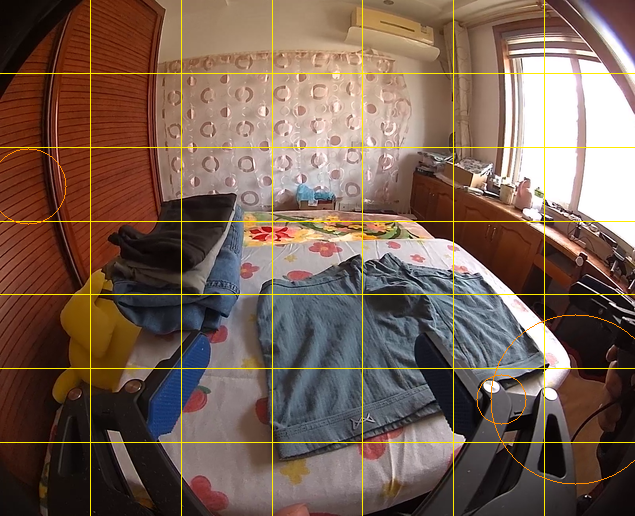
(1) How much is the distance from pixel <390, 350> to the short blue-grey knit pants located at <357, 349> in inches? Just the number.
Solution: 1.6
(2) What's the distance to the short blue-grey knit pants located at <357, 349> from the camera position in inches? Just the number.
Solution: 11.4
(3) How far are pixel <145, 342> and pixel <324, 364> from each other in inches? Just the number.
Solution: 9.7
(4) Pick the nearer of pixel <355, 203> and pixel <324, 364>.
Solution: pixel <324, 364>
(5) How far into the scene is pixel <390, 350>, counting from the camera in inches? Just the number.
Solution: 11.1
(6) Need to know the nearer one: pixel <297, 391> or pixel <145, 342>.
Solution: pixel <297, 391>
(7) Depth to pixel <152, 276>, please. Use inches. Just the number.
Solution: 10.2
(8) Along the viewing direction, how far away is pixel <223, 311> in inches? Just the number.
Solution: 11.5
